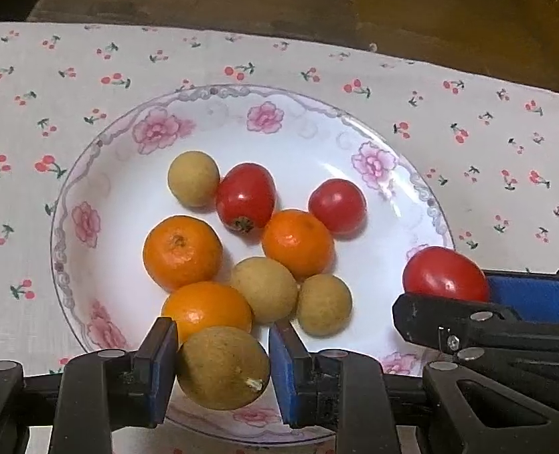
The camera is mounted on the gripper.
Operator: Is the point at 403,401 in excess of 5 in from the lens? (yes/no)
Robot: no
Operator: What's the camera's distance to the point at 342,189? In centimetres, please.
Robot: That's 24.6 cm.
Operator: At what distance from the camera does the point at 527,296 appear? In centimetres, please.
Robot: About 17.4 cm.
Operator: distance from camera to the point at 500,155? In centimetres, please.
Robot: That's 33.4 cm.
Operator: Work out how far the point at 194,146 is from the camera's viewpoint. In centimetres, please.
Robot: Roughly 26.2 cm.
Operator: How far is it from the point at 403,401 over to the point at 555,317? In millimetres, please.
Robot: Roughly 100 mm in a straight line.
